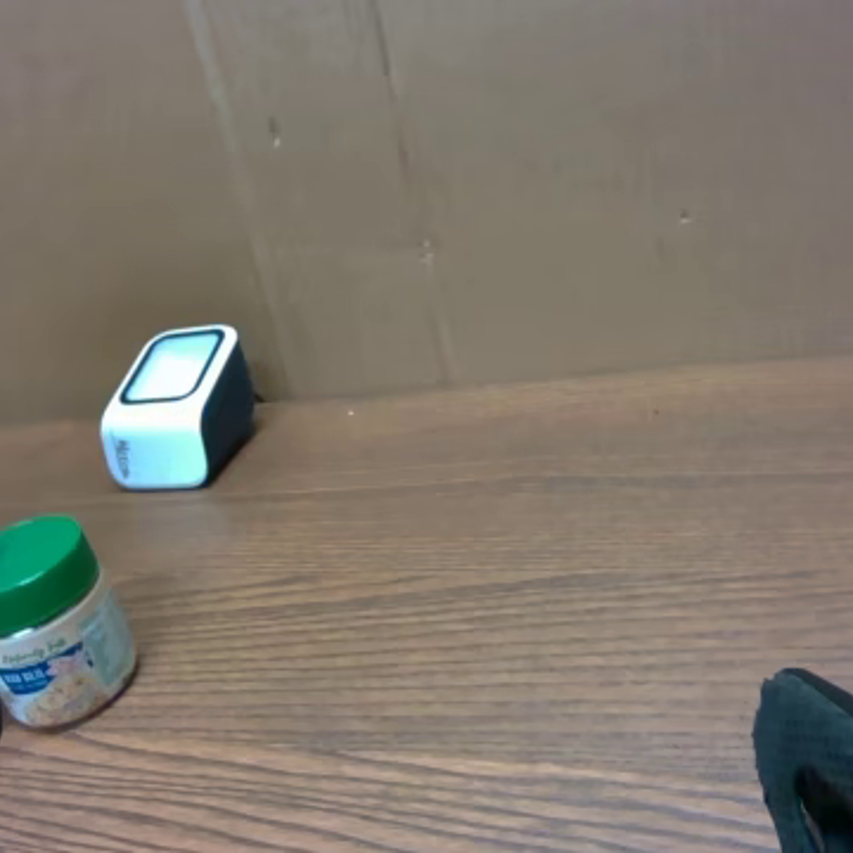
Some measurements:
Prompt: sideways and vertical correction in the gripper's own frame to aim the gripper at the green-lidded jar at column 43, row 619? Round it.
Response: Left by 0.16 metres, down by 0.16 metres

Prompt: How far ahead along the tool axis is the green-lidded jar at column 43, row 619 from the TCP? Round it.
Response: 0.21 metres

